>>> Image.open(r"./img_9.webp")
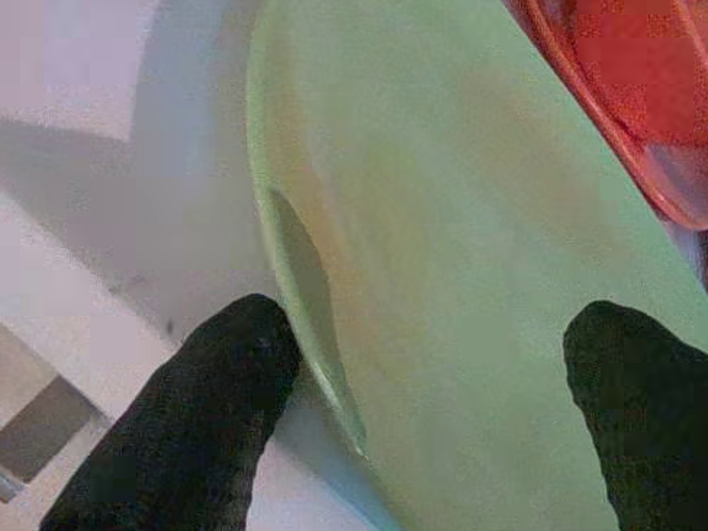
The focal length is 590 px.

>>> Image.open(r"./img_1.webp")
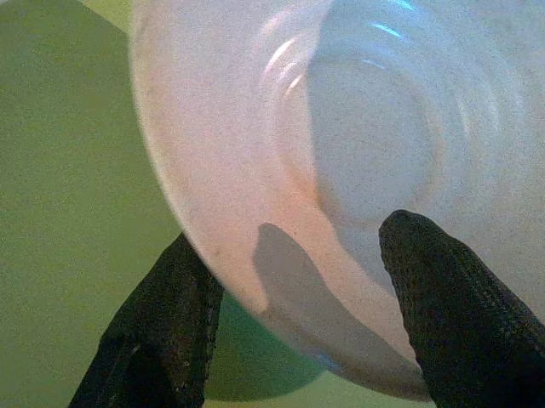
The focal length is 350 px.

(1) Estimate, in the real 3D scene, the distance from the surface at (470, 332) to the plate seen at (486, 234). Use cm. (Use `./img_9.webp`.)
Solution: 4.2 cm.
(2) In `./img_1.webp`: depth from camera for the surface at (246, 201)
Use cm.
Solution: 10.5 cm.
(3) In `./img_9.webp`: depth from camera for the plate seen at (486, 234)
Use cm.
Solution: 17.9 cm.
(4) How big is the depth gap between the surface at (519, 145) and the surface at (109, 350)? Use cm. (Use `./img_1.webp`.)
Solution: 8.6 cm.
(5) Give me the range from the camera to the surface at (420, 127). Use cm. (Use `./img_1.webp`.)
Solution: 14.5 cm.
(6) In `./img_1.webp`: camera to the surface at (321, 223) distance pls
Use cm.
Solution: 12.3 cm.
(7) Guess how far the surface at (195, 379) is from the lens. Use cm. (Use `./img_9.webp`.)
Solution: 7.3 cm.
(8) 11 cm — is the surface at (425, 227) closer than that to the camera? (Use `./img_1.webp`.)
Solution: Yes.
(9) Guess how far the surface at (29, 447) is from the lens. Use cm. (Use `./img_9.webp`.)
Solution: 16.2 cm.
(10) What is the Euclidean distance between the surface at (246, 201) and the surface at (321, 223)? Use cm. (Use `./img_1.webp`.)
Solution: 3.2 cm.
